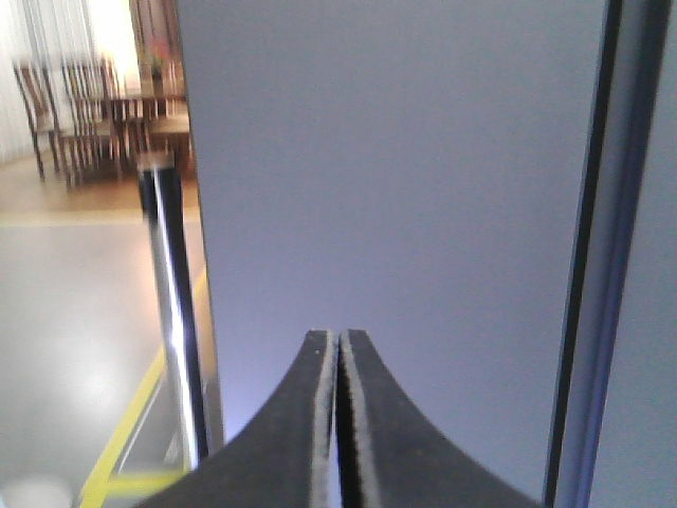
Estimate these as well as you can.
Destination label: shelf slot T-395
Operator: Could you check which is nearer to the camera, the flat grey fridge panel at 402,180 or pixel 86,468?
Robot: flat grey fridge panel at 402,180
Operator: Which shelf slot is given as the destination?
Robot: The destination is shelf slot T-395.
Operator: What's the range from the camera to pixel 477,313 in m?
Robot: 0.569
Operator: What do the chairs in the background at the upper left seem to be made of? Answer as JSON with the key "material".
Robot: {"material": "wood"}
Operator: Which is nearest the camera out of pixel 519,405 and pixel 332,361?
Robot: pixel 332,361
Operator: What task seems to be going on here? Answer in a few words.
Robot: Approaching a large panel, possibly to open or close it
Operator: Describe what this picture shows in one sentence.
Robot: A dark gripper points toward a large, flat blue-grey panel, with a shiny upright post and a yellow line on the floor to its left and blurry chairs in the background.
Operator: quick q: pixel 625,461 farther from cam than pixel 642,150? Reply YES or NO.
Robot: YES
